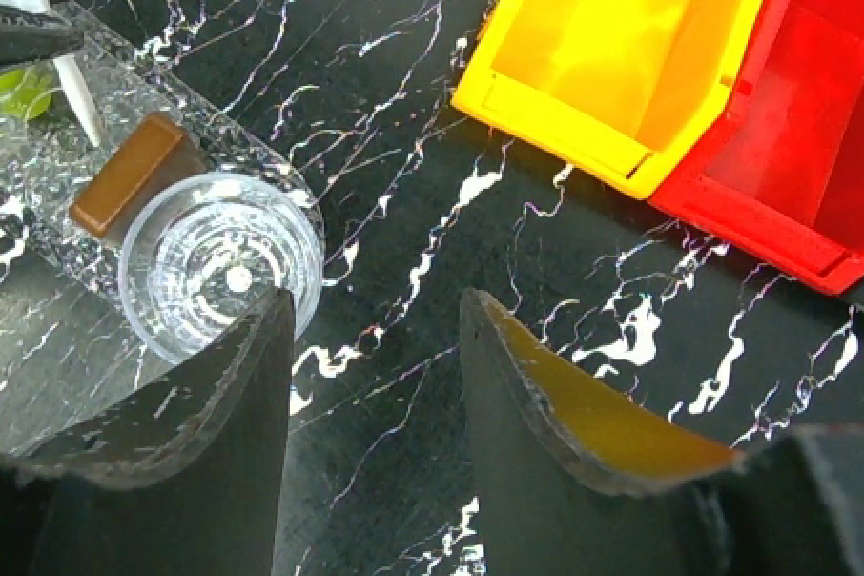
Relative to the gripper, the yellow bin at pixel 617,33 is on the right.
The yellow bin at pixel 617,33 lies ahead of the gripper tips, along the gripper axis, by 290 mm.
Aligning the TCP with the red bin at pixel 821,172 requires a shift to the right.
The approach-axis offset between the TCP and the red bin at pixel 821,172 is 227 mm.
